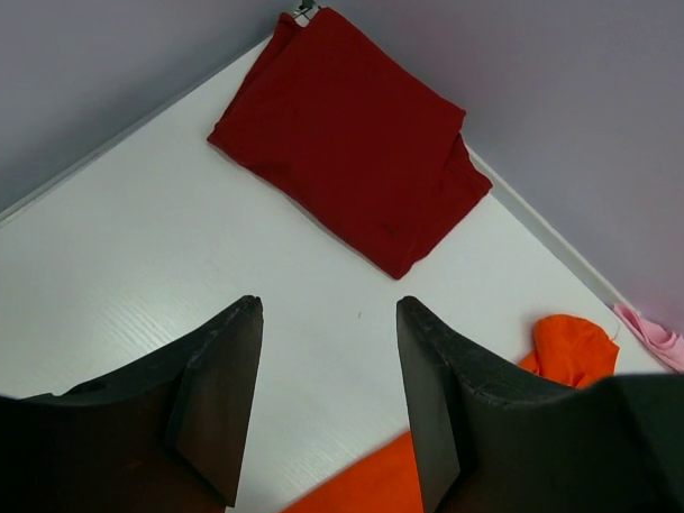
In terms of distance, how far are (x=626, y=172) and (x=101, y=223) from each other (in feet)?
1.712

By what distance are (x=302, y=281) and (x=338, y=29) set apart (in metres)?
0.299

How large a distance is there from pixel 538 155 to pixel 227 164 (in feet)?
1.163

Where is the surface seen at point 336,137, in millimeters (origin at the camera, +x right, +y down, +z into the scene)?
(-6, -126, 467)

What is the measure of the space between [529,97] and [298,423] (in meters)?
0.407

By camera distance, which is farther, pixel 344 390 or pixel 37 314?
pixel 344 390

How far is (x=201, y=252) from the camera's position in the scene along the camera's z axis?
1.338 feet

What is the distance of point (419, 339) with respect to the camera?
111 millimetres

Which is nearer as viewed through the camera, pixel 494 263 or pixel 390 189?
pixel 390 189

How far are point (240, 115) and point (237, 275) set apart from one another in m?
0.161

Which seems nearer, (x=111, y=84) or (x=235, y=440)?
(x=235, y=440)

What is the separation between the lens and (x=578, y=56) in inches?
15.87

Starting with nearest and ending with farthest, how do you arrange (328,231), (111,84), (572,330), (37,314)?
(37,314) → (111,84) → (328,231) → (572,330)

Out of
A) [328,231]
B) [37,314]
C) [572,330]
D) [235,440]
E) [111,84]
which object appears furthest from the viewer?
[572,330]

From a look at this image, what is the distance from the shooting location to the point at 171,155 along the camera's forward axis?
0.426 metres

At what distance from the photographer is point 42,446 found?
0.049 metres

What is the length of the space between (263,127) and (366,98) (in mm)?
128

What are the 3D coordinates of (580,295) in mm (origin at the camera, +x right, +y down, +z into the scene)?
(305, 50, 555)

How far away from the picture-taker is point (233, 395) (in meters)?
0.117

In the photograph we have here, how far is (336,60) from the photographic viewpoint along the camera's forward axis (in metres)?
0.495

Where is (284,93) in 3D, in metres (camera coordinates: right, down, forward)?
(-0.060, -0.171, 0.461)

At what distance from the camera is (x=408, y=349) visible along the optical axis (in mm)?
132

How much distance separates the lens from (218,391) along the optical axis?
10.4cm
